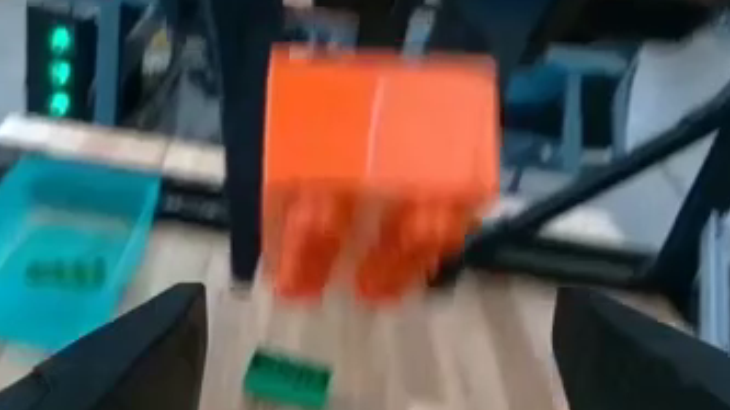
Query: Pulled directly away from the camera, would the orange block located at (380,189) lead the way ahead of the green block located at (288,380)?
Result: no
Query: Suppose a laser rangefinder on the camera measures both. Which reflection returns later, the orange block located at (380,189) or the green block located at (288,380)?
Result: the green block
